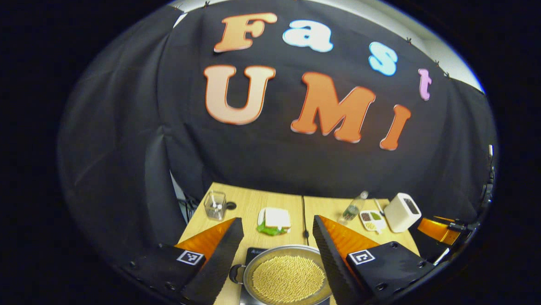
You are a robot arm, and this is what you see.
Euclidean point (190,165)–point (343,234) (centimetres): 86.8
estimated depth of point (376,157) (centimetres): 63.7
depth excess of point (365,152) over point (268,75) (centimetres): 12.2
dist point (276,75) to point (376,157) (centimetres): 66.1
